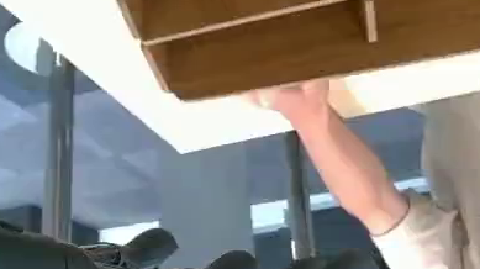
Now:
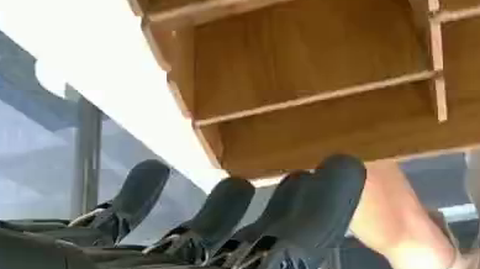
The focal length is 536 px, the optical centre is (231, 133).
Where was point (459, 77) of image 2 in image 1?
[388, 3]
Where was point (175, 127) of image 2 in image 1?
[140, 80]
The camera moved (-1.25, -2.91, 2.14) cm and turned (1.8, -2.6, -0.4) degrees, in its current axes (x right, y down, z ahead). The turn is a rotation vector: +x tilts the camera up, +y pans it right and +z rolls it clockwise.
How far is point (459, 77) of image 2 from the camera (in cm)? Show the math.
In image 1: (388, 3)
Lens distortion: small
Corrected for the turn = (388, 3) rotated by (-1.8, 2.6, 0.4) degrees = (414, 20)
Parallax in y = 20 - 77 = -57 px
Pixels from centre = 20 - 133 = -113 px
Depth = (focal length * move down - pixels from centre * move ahead) / parallax = (536 * (-2.91) - (-113) * 2.14) / (-57) = (-1559.76 - (-241.82)) / (-57) = -1317.94 / (-57) = 23.1 cm
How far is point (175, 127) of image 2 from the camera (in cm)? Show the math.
In image 1: (140, 80)
Lens distortion: small
Corrected for the turn = (140, 80) rotated by (-1.8, 2.6, 0.4) degrees = (165, 97)
Parallax in y = 97 - 127 = -30 px
Pixels from centre = 97 - 133 = -36 px
Depth = (focal length * move down - pixels from centre * move ahead) / parallax = (536 * (-2.91) - (-36) * 2.14) / (-30) = (-1559.76 - (-77.04)) / (-30) = -1482.72 / (-30) = 49.4 cm
